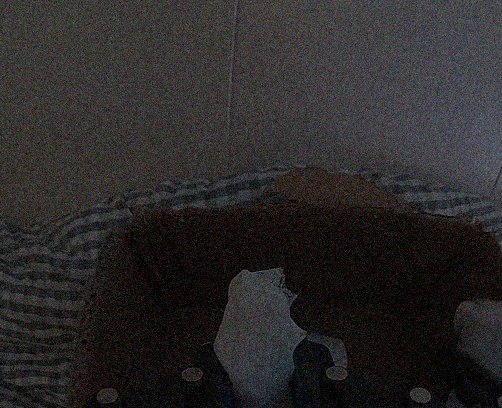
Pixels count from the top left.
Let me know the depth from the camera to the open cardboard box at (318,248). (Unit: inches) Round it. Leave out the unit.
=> 7
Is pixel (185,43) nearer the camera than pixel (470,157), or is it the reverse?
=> pixel (185,43)
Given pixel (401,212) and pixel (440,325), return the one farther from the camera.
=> pixel (440,325)
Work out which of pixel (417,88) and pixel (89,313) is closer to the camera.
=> pixel (89,313)
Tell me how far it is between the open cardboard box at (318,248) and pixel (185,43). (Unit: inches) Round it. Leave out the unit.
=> 8
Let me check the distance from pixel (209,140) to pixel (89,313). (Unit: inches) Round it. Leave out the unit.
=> 8
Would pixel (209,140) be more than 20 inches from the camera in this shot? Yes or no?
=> No
